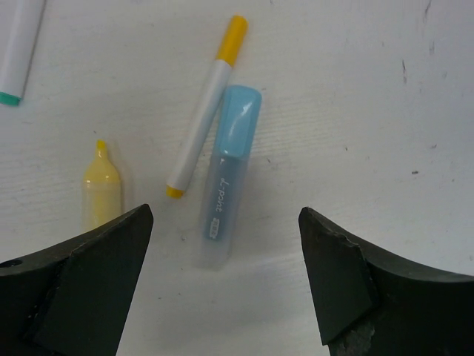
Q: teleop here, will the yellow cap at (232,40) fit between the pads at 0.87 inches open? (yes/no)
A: Yes
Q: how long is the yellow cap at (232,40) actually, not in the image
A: close to 1.2 inches
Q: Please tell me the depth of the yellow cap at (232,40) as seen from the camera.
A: About 7.2 inches.
